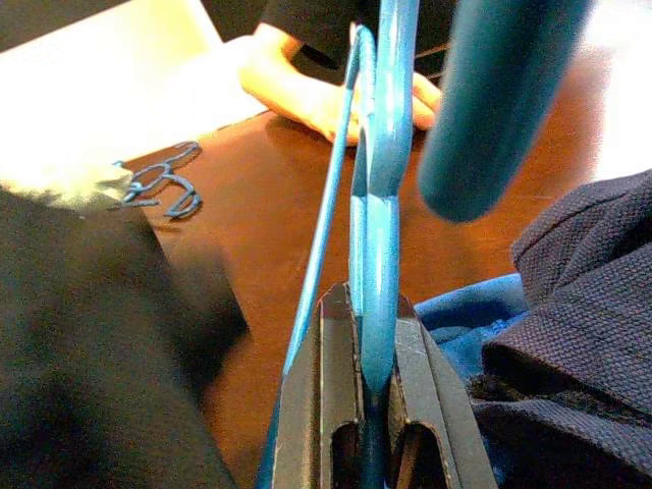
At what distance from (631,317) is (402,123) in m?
0.07

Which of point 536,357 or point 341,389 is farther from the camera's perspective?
point 536,357

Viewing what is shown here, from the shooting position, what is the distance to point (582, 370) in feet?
0.31

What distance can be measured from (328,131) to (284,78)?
0.12m

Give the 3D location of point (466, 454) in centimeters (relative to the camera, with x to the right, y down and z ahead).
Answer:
(2.1, 3.2, 6.1)

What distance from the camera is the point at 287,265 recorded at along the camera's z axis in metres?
0.29

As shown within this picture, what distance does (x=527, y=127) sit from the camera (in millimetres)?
68

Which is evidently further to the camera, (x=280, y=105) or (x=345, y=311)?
(x=280, y=105)

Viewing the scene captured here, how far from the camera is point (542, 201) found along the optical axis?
23.9 cm

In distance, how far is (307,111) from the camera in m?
0.45

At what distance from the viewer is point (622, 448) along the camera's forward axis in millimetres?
83

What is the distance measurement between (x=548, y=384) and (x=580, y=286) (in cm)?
2.7

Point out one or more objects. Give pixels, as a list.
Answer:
- blue hanger [382,131]

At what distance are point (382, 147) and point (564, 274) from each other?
8.7 centimetres

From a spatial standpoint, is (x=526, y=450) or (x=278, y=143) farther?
(x=278, y=143)

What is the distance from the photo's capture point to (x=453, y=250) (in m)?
0.24

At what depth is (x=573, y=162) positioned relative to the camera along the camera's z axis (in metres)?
0.25

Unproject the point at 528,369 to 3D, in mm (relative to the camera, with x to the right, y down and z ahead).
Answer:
(50, 33, 102)
